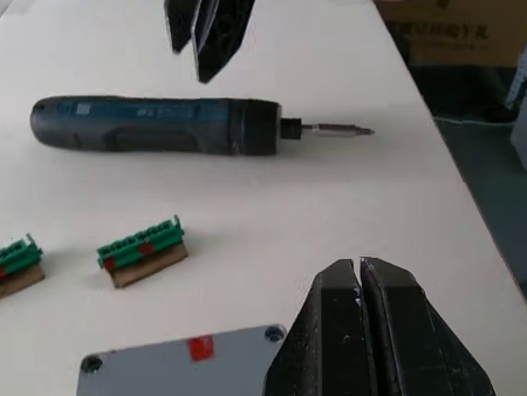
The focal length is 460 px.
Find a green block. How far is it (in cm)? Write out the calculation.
Pixel: (157, 238)
Endpoints: (98, 263), (180, 228)
Size in pixels = sqrt((180 - 98)^2 + (263 - 228)^2) = 89 px
Actual size: about 4.8 cm
Distance = focal length * actual size / size in pixels = 460 * 4.8 / 89 = 24.8 cm
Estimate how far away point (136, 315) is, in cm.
24.7
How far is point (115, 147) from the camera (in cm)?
31.9
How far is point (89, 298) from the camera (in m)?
0.25
